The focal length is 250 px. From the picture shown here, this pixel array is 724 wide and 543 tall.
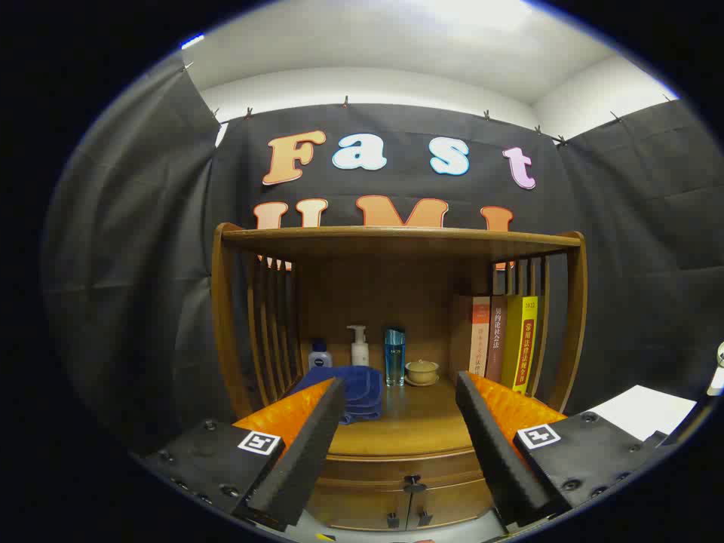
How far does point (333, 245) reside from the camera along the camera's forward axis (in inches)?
15.97

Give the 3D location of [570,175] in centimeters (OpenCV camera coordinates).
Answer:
(122.8, -70.7, 98.1)

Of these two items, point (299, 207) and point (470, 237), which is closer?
point (470, 237)

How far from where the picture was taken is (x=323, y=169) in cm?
98.8

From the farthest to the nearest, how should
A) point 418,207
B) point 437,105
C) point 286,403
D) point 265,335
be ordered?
point 437,105 → point 418,207 → point 265,335 → point 286,403

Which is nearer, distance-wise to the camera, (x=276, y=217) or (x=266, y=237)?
(x=266, y=237)

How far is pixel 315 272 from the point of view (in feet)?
2.233

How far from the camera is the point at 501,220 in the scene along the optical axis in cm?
94.3

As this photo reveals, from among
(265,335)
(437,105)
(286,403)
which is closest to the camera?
(286,403)

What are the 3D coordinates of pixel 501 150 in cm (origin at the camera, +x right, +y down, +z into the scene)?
(70.5, -75.1, 99.9)

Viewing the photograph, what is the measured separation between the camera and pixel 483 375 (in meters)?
0.465

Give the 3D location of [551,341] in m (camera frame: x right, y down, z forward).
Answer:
(0.830, 0.352, 0.814)

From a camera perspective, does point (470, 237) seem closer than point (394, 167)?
Yes

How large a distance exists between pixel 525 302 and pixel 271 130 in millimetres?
1357

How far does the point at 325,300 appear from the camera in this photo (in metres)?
0.672

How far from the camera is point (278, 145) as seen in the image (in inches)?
39.61

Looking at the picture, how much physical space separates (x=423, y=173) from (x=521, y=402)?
107.4 centimetres

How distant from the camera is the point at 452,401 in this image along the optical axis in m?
0.468

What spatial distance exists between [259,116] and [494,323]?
4.986ft

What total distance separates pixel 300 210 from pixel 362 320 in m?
0.592

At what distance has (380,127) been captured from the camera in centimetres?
101.2

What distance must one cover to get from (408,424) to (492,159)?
128.7 cm

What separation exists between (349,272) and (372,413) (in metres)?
0.416
